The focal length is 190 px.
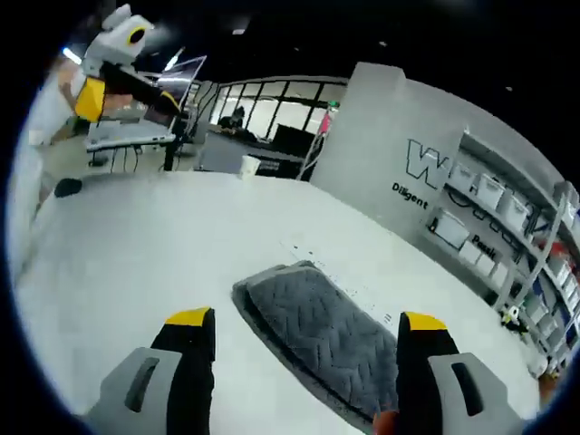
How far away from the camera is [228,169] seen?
2139mm

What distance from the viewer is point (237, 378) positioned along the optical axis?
0.13m

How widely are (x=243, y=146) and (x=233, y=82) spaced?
4685mm

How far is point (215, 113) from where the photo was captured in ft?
17.30

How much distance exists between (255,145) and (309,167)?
948mm

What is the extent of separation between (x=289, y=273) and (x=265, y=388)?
0.478 feet

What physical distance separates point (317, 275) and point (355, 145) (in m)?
2.55

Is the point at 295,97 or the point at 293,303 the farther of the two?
the point at 295,97

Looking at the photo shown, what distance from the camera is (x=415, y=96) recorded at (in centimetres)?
178.1

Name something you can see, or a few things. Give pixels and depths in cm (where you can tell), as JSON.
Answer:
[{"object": "dark mouse", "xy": [69, 188]}, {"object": "towel", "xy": [319, 333], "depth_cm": 18.5}]

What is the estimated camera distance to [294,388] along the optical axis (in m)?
0.14

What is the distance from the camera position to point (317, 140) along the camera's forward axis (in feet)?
8.13

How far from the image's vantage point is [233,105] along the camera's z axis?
483.5 cm

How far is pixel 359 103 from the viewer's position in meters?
2.19

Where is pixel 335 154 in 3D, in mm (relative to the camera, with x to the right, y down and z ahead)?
(495, -1017, 2567)

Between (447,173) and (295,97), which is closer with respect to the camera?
(447,173)

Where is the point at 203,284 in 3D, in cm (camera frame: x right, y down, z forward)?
(-12.7, 7.6, 22.0)

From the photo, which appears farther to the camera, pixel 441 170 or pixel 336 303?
pixel 441 170
